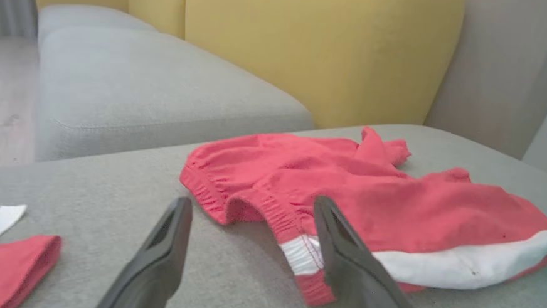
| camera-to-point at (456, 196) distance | 26.0 cm |
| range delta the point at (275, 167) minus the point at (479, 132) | -56.2 cm |
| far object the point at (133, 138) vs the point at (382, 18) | the point at (382, 18) |
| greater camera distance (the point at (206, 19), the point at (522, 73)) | the point at (206, 19) |
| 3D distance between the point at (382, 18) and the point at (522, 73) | 35.7 cm |
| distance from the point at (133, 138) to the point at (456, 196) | 45.5 cm |
